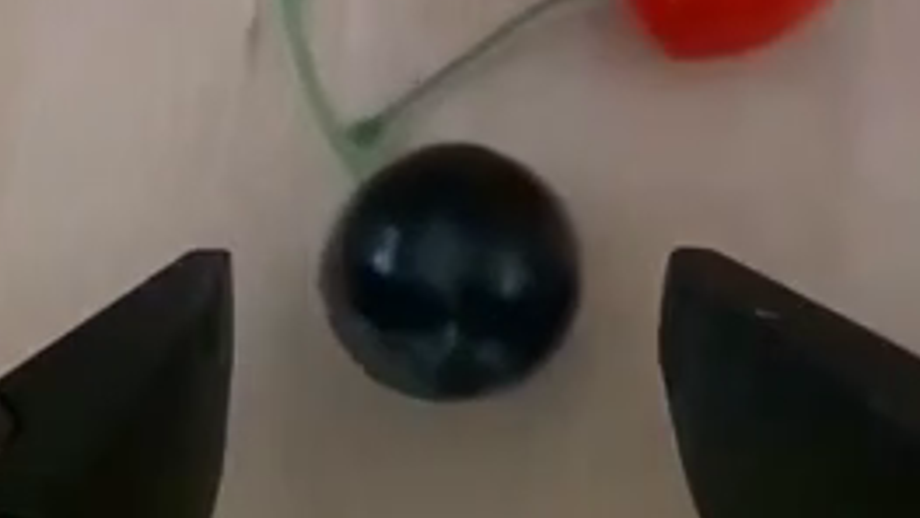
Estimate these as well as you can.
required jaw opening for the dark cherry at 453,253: 2.4 centimeters
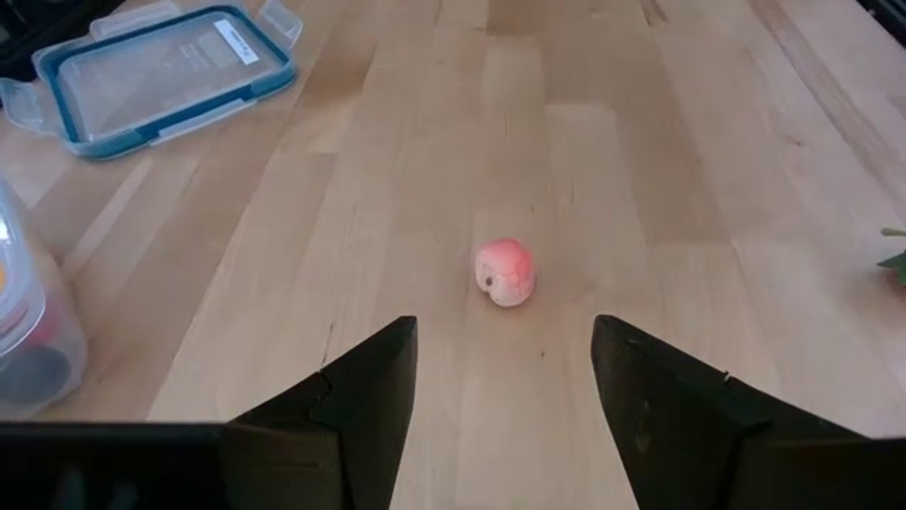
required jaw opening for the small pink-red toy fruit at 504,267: 2.8 centimeters
